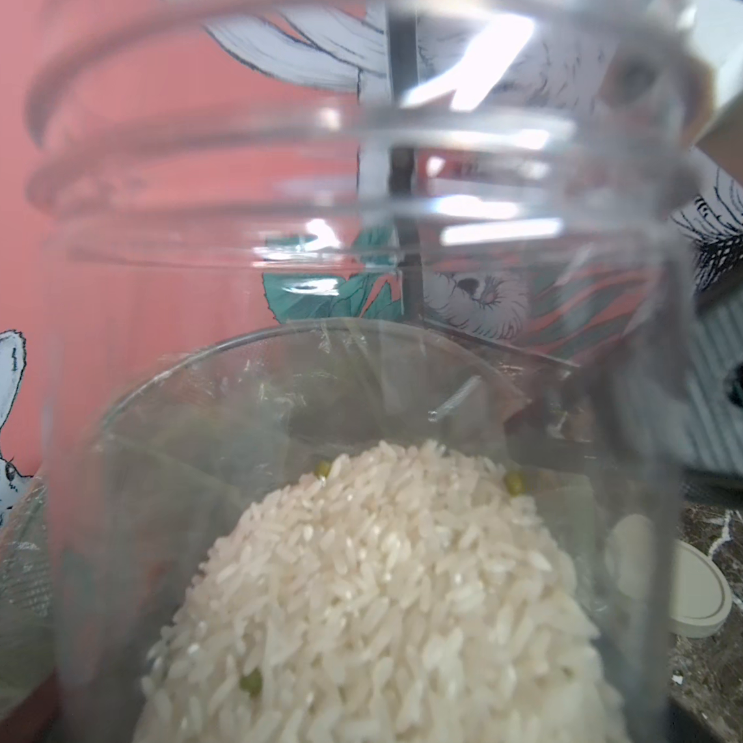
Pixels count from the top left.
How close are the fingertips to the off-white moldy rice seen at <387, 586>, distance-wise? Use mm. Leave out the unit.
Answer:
35
